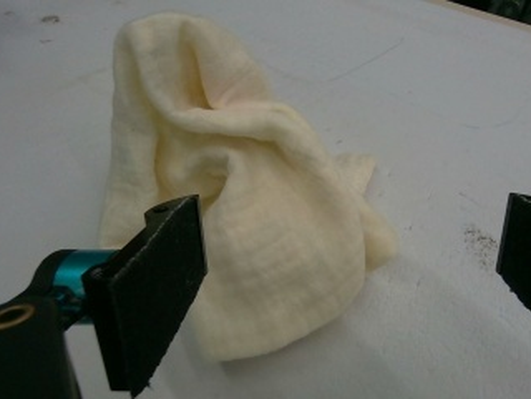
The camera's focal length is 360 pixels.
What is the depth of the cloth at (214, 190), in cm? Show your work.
Physical size: about 12.5 cm
Edges: (113, 101), (344, 306)
Apparent size = sqrt((344 - 113)^2 + (306 - 101)^2) = 309 px
Depth = focal length * physical size / apparent size = 360 * 12.5 / 309 = 14.6 cm
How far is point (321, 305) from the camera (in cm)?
14.4
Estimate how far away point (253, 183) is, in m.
0.143
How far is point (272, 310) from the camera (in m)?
0.140
